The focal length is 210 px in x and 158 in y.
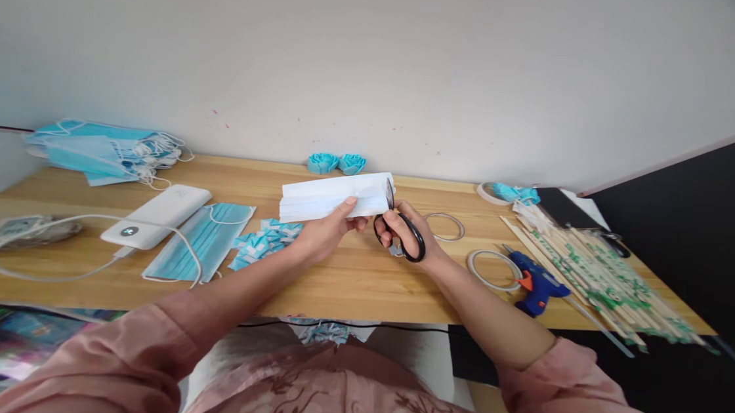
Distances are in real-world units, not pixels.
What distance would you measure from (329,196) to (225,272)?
0.694ft

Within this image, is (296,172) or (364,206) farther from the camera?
(296,172)

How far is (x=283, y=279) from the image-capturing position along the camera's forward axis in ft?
0.84

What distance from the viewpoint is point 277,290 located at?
26.1cm

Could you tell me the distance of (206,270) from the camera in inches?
10.91

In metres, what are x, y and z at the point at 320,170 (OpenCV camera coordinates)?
(-0.108, -0.110, 0.457)

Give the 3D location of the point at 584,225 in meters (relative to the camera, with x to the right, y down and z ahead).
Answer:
(0.505, 0.058, 0.529)

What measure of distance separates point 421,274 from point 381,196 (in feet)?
0.63

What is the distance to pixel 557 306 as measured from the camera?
0.37m

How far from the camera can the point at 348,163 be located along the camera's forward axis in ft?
1.50

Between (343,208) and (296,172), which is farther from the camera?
(296,172)

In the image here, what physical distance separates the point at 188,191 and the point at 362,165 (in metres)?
0.34

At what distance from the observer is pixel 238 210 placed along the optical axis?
0.36 m

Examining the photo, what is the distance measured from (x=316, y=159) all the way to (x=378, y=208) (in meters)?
0.25

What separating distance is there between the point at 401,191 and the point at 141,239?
48.3 cm

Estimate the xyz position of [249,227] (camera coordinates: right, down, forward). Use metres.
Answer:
(-0.205, 0.049, 0.341)

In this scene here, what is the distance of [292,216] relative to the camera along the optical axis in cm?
27.1

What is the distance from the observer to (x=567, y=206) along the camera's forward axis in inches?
21.31

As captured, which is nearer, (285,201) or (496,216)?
(285,201)

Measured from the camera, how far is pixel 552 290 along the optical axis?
1.160ft

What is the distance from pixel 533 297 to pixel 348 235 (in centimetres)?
31.2
